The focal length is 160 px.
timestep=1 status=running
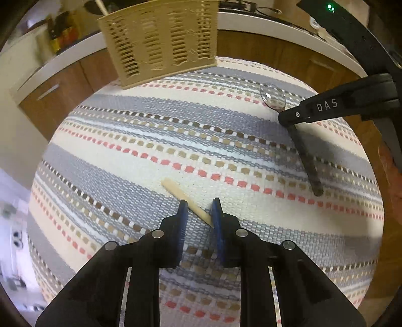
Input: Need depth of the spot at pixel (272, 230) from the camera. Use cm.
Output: Approximately 11.8 centimeters
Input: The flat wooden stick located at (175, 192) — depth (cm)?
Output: Approximately 13.8 centimeters
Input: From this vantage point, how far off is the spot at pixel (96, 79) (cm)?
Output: Approximately 33.6 centimeters
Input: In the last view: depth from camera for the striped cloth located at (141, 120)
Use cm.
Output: Approximately 18.5 centimeters
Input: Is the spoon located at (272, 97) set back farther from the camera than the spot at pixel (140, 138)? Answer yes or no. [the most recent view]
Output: Yes
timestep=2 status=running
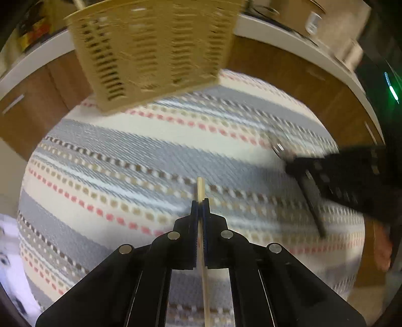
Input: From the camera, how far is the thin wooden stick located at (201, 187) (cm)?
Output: Approximately 13.9 centimeters
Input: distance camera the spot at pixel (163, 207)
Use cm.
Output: Approximately 13.8 centimeters
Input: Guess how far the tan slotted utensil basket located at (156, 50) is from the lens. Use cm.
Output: Approximately 12.4 centimeters
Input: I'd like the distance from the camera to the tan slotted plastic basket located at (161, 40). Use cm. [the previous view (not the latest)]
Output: Approximately 17.3 centimeters
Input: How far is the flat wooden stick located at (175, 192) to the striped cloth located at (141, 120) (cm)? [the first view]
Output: Approximately 11.0 centimeters
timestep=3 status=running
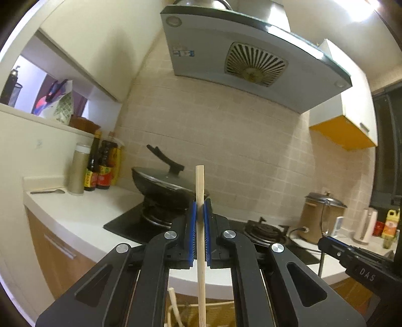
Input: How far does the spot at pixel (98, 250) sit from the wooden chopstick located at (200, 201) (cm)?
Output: Approximately 30.4 centimeters
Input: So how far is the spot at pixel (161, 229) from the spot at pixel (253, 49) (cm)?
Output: Approximately 82.0 centimeters
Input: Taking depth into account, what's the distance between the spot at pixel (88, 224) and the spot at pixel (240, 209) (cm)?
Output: Approximately 77.3 centimeters
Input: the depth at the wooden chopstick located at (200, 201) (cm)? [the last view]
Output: Approximately 12.5 centimeters
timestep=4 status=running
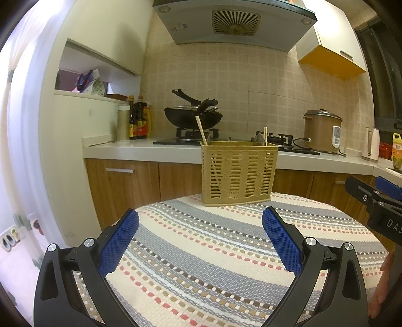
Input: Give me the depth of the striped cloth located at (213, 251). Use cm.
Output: Approximately 22.2 centimeters
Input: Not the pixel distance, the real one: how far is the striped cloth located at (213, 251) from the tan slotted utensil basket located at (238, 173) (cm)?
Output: Approximately 18.6 centimeters
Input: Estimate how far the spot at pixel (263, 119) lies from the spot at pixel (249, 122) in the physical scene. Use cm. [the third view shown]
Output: Approximately 10.3 centimeters
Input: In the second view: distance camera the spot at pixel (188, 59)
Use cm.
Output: Approximately 15.1 centimeters
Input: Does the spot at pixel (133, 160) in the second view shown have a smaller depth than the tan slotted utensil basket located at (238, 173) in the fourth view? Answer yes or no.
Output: Yes
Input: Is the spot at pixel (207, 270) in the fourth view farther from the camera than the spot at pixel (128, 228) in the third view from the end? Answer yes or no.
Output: Yes
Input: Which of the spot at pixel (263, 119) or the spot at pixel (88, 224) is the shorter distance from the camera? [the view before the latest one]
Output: The spot at pixel (88, 224)
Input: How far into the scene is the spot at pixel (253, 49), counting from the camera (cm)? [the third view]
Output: Approximately 52.7 centimeters
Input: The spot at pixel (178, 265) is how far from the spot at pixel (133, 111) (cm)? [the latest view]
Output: Approximately 89.3 centimeters
